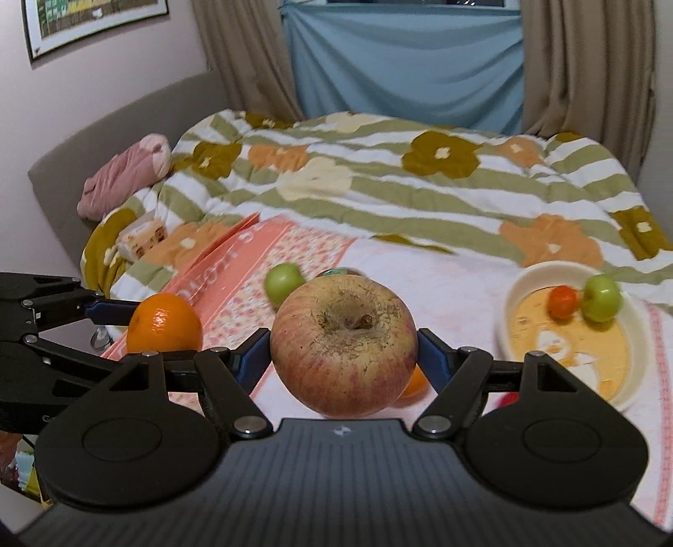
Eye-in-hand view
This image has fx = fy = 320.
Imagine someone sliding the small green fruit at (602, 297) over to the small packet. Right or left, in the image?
left
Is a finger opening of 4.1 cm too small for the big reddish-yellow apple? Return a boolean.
true
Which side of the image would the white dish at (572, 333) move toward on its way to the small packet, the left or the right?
left
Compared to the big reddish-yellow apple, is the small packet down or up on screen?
up
